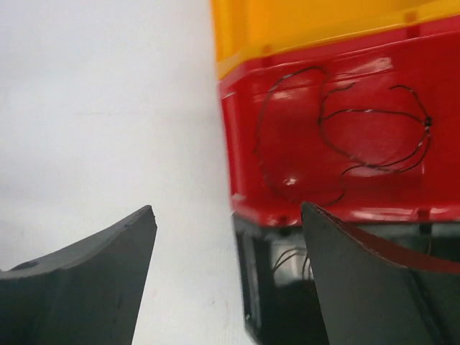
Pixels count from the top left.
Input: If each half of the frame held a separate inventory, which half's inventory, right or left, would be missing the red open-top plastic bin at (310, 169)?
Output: left
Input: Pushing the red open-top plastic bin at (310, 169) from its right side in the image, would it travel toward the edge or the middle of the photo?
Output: the middle
